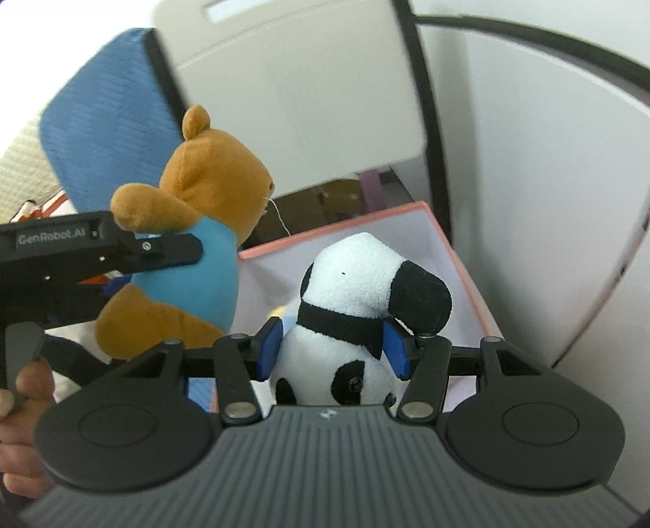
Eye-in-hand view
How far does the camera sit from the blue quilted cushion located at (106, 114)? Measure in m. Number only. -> 0.331
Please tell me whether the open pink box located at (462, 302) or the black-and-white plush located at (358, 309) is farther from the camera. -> open pink box
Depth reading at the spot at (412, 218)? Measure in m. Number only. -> 0.416
